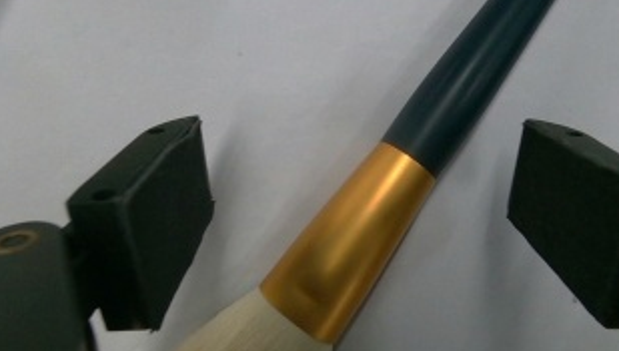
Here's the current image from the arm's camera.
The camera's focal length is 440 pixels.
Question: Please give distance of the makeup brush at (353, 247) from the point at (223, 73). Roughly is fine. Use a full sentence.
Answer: From the makeup brush at (353, 247) to the point at (223, 73) it is 0.06 meters.

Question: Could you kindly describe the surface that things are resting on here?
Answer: It is a plain, smooth, pale grey or white surface.

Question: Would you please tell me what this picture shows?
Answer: A brush with a dark handle, a gold-coloured metal ferrule and pale bristles lies diagonally between two black gripper jaws.

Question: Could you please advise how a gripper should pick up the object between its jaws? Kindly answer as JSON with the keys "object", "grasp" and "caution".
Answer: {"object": "brush", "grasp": "Line the jaws up across the brush and close them gently on the gold ferrule or the dark handle.", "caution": "Avoid squeezing or bending the pale bristles."}

